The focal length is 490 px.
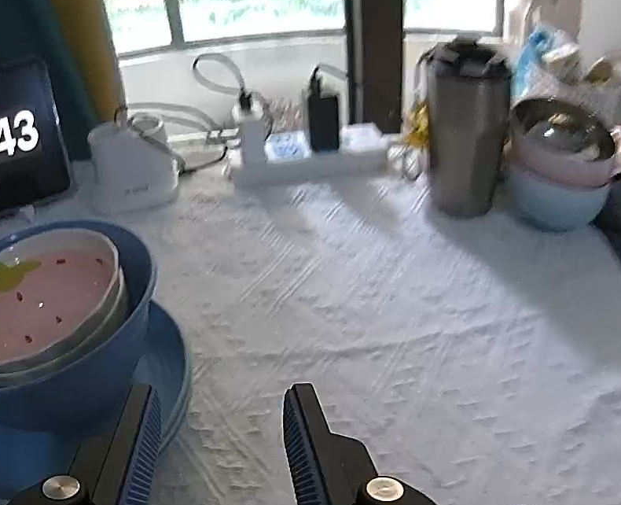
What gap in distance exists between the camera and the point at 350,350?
1.160 feet

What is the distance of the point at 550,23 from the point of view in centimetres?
190.7

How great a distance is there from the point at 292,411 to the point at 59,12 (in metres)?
0.53

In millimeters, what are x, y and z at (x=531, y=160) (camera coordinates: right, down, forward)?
(210, -85, 415)

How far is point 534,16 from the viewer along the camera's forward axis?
1887 mm

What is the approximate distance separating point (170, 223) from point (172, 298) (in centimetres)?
11.4

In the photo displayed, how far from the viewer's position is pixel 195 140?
60.1 centimetres

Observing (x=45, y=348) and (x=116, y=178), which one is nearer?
(x=45, y=348)

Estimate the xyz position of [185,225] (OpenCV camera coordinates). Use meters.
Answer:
(-0.126, -0.028, 0.480)

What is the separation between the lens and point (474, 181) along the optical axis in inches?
17.86

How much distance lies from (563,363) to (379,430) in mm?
158

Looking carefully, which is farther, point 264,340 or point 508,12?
point 508,12

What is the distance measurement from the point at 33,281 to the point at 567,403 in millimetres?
390

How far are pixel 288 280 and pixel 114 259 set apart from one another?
174 millimetres

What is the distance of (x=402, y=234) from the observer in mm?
463

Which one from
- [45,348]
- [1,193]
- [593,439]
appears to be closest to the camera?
[45,348]

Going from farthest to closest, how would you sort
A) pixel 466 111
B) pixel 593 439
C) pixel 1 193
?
pixel 1 193 → pixel 466 111 → pixel 593 439

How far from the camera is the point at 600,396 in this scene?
0.994 feet

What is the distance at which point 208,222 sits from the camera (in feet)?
1.58

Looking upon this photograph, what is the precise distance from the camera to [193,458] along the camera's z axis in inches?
11.06

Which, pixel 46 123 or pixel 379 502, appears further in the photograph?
pixel 46 123

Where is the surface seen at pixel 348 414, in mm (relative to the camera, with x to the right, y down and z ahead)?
(28, 107, 310)

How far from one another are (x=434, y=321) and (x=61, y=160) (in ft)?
1.43
